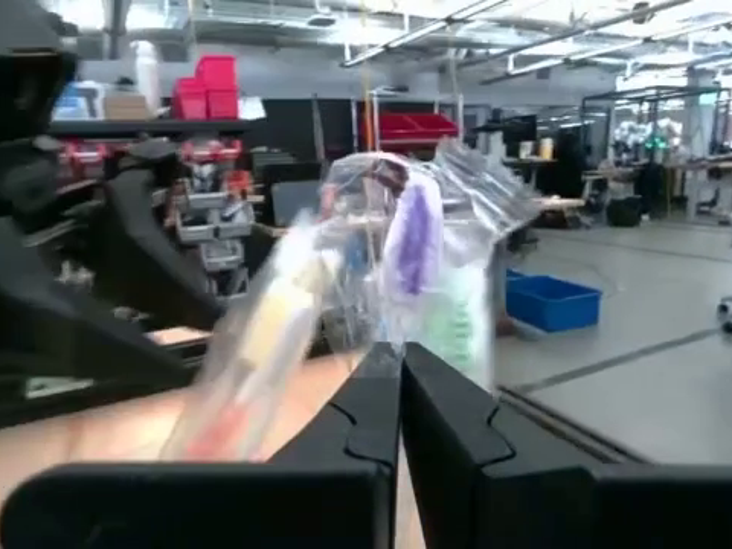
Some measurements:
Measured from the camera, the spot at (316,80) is 183 inches away.
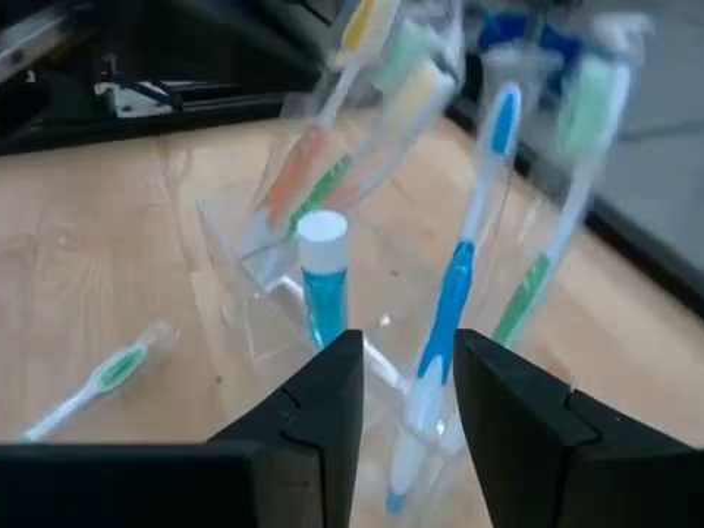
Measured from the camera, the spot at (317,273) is 8 inches away.
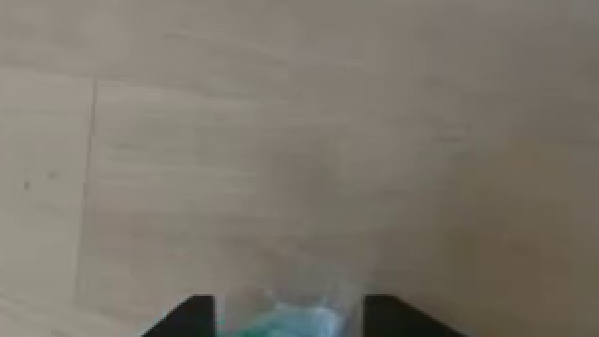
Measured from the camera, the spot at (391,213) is 4 inches away.
